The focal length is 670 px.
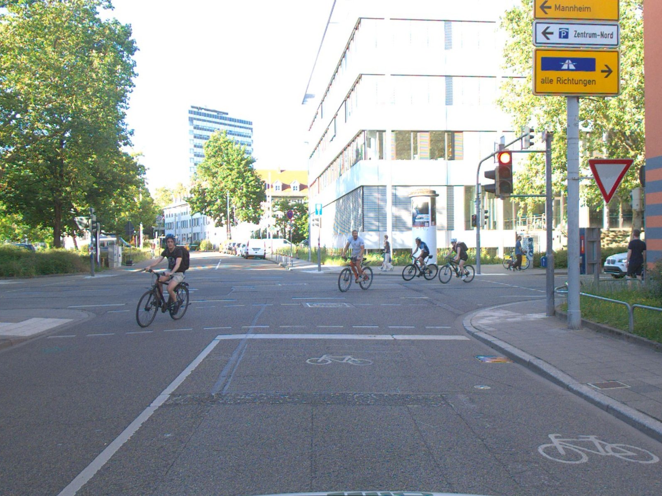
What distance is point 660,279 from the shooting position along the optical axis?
11.4 m

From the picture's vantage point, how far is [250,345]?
10273mm

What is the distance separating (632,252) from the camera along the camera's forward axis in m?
18.5

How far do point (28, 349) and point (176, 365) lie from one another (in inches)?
148

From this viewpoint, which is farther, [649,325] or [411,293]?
[411,293]

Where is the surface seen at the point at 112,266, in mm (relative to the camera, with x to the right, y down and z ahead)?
(-14430, 1180, 44501)

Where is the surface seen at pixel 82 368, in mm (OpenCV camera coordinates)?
(-3293, 1526, 8952)

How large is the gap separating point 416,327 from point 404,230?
1379 inches

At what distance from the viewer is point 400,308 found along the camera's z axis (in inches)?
626

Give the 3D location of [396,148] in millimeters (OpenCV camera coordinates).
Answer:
(5165, -7458, 52223)

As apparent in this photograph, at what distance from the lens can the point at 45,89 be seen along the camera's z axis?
1199 inches

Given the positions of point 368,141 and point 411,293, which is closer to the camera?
point 411,293

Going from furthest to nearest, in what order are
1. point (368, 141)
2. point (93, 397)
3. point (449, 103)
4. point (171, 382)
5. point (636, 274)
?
1. point (368, 141)
2. point (449, 103)
3. point (636, 274)
4. point (171, 382)
5. point (93, 397)

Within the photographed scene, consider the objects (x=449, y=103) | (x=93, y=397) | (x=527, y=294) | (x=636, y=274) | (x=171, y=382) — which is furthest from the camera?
(x=449, y=103)

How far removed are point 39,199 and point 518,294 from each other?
33585 mm

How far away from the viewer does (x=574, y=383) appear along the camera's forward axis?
24.9 feet

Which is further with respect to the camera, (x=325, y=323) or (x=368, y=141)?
(x=368, y=141)

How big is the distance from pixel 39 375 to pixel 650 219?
1477 cm

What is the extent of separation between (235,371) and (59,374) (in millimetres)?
2344

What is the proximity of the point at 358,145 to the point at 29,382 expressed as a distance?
42.5m

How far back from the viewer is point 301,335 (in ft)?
37.7

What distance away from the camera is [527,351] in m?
9.43

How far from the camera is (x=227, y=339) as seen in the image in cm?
1104
